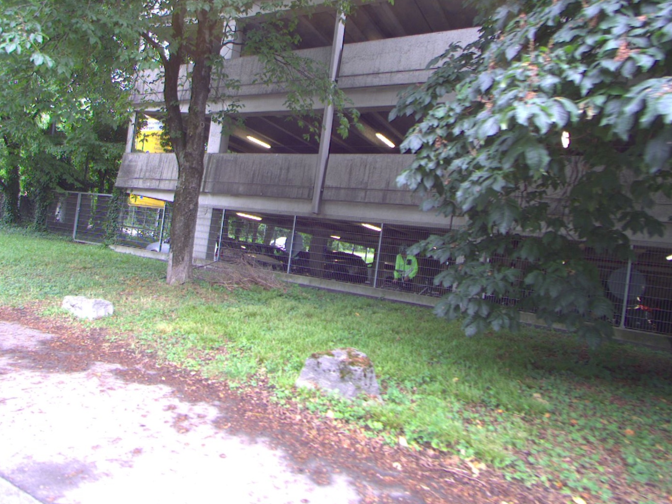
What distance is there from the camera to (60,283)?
8.03 m

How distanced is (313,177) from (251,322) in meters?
6.76

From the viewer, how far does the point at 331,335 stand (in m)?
6.21

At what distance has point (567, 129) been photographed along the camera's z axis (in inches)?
111

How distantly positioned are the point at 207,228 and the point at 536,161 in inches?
499

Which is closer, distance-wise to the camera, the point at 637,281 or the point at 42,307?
the point at 42,307

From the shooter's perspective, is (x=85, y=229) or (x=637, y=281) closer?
(x=637, y=281)

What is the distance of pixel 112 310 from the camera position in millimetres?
6297

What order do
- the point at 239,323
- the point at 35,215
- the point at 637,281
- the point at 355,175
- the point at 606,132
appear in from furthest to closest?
the point at 35,215 > the point at 355,175 > the point at 637,281 > the point at 239,323 > the point at 606,132

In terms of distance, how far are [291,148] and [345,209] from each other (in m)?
8.03

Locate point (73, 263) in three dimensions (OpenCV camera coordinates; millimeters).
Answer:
(-5967, 256, 10411)

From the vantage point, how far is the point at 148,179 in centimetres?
1558

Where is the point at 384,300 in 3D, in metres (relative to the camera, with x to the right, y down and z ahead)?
(1.13, 1.11, 11.59)

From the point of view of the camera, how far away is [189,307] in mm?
7137

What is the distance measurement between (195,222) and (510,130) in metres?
7.06

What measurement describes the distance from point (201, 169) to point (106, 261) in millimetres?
4703

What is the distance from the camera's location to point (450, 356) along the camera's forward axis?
6.10 m

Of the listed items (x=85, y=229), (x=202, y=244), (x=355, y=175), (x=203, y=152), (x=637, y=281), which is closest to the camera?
(x=203, y=152)

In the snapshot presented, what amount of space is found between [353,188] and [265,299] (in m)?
4.73

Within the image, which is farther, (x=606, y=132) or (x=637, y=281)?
(x=637, y=281)

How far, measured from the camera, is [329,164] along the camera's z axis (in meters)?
12.6

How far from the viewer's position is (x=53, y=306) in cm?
657

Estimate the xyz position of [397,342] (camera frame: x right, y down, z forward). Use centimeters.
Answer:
(80, 116, 653)
